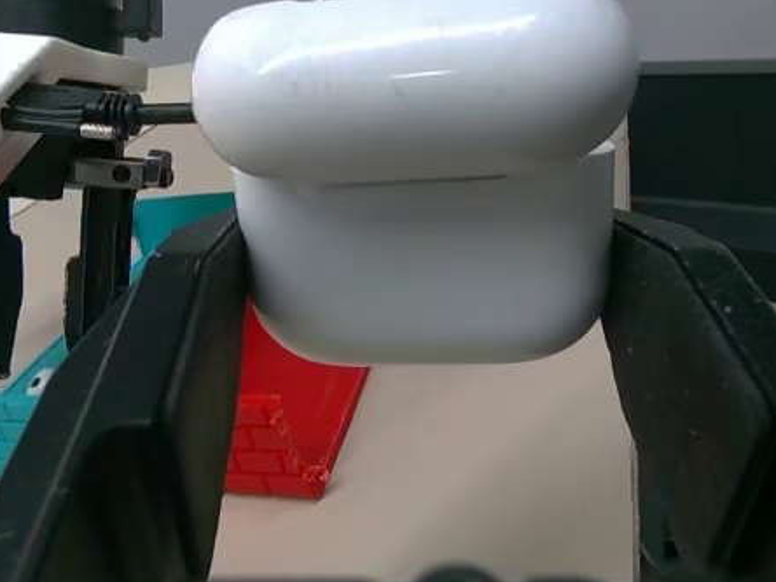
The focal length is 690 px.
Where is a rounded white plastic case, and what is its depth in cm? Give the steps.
Position in the image: (422, 205)
Edges: (236, 196), (612, 162)
Apparent span = √((612 − 236)² + (196 − 162)²) = 378 px
Real span ≈ 4.7 cm
Depth = focal length × real span / apparent span = 690 × 4.7 / 378 = 8.6 cm
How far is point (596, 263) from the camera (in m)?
0.086
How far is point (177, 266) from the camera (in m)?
0.076
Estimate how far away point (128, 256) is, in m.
0.225
